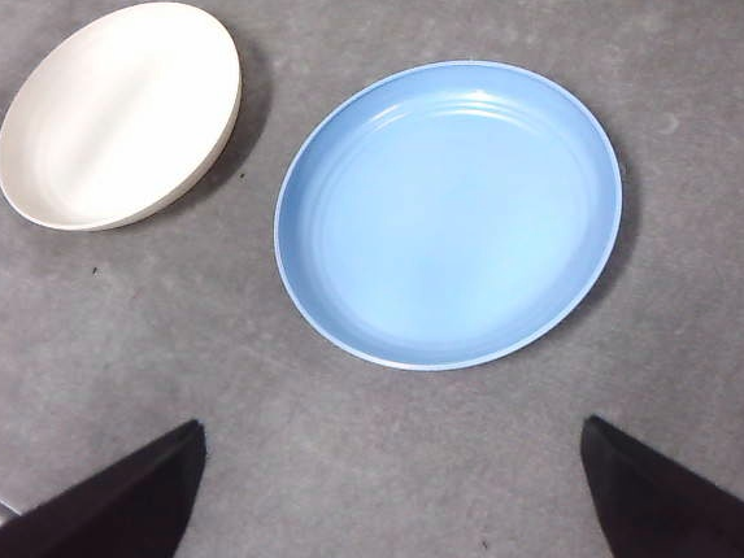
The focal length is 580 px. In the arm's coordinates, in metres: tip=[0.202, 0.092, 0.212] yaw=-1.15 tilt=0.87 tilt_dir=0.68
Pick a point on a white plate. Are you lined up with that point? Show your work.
White plate: at (118, 113)
Where the gripper would land, going straight down: (504, 524)
Error right in the picture ≈ -0.266 m
Error up in the picture ≈ 0.296 m
Picture right, in the arm's axes = (cos(yaw), sin(yaw)) = (cos(-1.15), sin(-1.15)) = (0.408, -0.913)
Picture up, in the arm's axes = (-sin(yaw), cos(yaw)) = (0.913, 0.408)
Move = error right * picture right + error up * picture up = -0.266 * (0.408, -0.913) + 0.296 * (0.913, 0.408) = (0.162, 0.364) m
Goal = tip + move = (0.202, 0.092) + (0.162, 0.364) = (0.364, 0.456) m
Length of the move = sqrt(0.162^2 + 0.364^2) = 0.398 m
Lined up (within 0.02 m)? 0.398 >= 0.02, so no
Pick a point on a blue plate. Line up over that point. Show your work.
Blue plate: at (449, 210)
Where the gripper would land, going straight down: (504, 524)
Error right in the picture ≈ -0.017 m
Error up in the picture ≈ 0.177 m
Picture right, in the arm's axes = (cos(yaw), sin(yaw)) = (cos(-1.15), sin(-1.15)) = (0.408, -0.913)
Picture up, in the arm's axes = (-sin(yaw), cos(yaw)) = (0.913, 0.408)
Move = error right * picture right + error up * picture up = -0.017 * (0.408, -0.913) + 0.177 * (0.913, 0.408) = (0.155, 0.088) m
Goal = tip + move = (0.202, 0.092) + (0.155, 0.088) = (0.357, 0.180) m
Length of the move = sqrt(0.155^2 + 0.088^2) = 0.178 m
Lined up before the move (within 0.02 m)? 0.178 >= 0.02, so no
